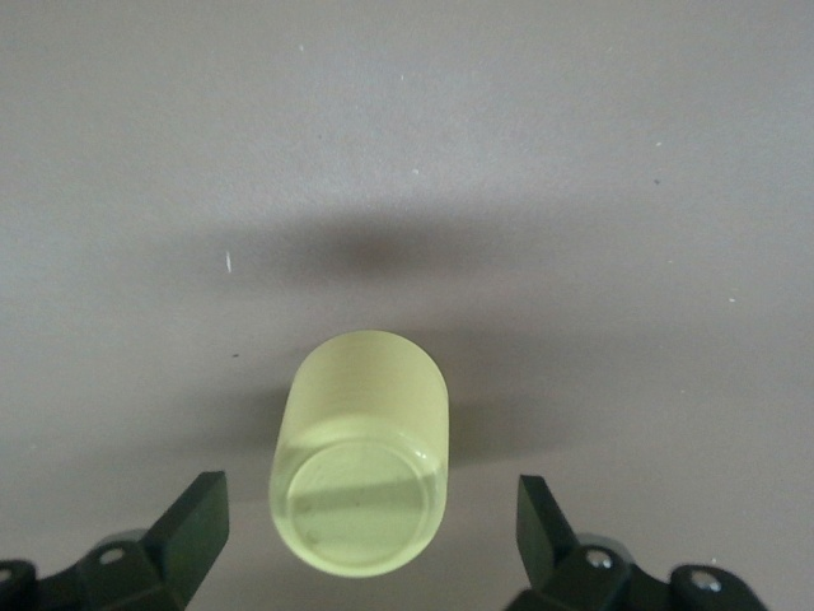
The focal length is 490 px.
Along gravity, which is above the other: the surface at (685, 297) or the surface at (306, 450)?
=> surface at (306, 450)
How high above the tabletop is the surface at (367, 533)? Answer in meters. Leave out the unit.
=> 0.084
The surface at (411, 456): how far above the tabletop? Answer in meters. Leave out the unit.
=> 0.083
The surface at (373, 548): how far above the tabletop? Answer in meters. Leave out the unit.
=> 0.083
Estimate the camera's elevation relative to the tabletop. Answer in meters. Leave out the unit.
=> 0.225
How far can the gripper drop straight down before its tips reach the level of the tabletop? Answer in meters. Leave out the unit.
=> 0.073
